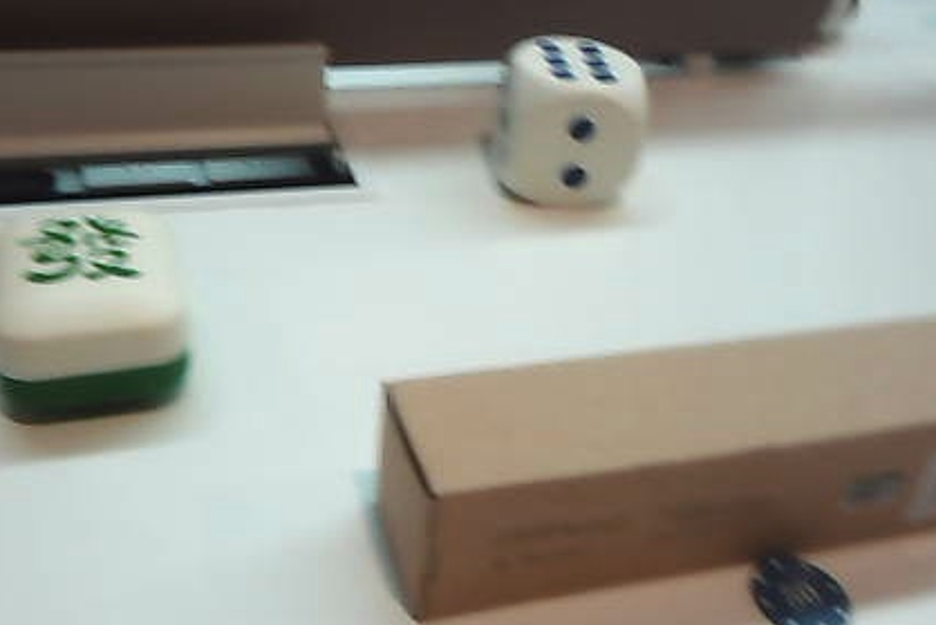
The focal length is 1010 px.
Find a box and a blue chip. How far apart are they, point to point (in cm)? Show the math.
Box: pixel (574, 473), depth ≈ 37.1 cm
Blue chip: pixel (805, 601), depth ≈ 41.3 cm
Gap across the image ≈ 11.7 cm
Depth gap = 41.3 - 37.1 = 4.2 cm
Straight-line distance = √(gap across the image² + depth gap²) = √(11.7² + 4.2²) = 12.4 cm
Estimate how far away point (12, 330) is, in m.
0.438
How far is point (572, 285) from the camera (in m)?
0.584
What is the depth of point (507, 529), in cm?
37.6
